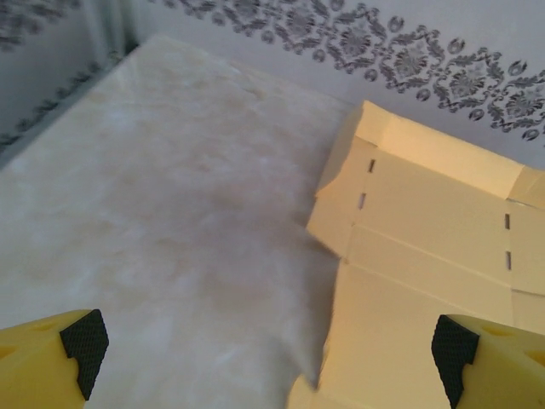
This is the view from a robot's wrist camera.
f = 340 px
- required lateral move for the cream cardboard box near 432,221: right
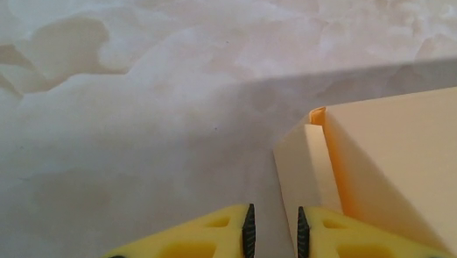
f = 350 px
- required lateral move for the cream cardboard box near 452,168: right
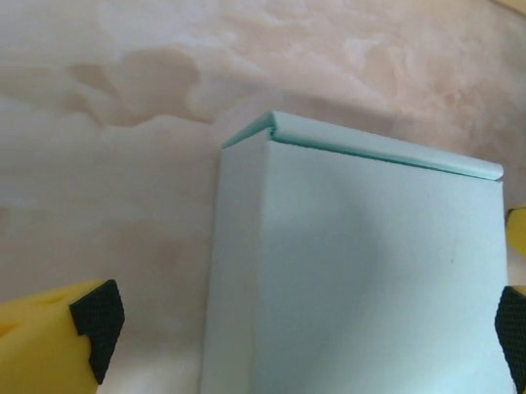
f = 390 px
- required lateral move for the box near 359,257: right
